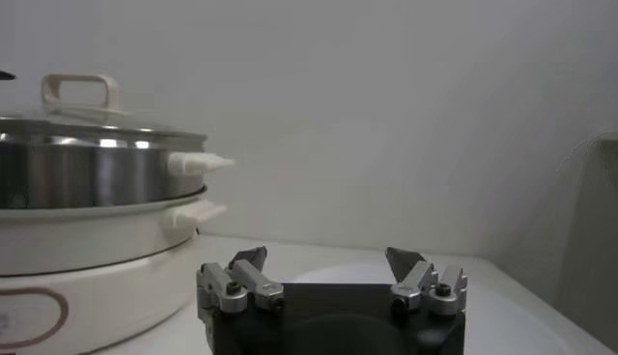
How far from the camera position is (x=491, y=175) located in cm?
66.5

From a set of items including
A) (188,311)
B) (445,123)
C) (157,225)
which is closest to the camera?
(157,225)

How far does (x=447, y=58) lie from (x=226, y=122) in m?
0.48

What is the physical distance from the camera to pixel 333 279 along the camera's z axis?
0.47 metres

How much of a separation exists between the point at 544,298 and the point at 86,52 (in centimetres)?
115.3

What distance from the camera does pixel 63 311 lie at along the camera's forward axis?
284 millimetres

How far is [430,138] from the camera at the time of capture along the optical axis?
66.3 cm

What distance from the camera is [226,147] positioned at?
695 mm

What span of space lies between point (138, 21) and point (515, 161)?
2.826ft

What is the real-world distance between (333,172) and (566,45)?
52.5cm

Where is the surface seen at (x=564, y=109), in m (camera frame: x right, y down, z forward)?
(0.514, -0.142, 0.639)

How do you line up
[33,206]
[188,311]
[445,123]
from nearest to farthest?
[33,206], [188,311], [445,123]

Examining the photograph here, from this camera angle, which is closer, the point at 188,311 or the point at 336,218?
the point at 188,311

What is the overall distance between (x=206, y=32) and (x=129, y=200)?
49.8 centimetres

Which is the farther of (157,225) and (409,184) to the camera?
(409,184)

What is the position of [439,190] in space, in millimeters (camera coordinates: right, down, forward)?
(273, 25, 676)

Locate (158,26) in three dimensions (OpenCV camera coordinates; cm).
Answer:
(-33.4, -33.1, 68.1)

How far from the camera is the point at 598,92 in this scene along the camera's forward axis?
63.0cm

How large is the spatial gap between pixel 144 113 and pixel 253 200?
1.025ft

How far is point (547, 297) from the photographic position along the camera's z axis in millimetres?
690

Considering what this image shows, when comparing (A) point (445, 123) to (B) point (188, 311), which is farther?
(A) point (445, 123)

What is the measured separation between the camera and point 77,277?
0.944 feet

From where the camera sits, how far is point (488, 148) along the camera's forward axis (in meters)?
0.66
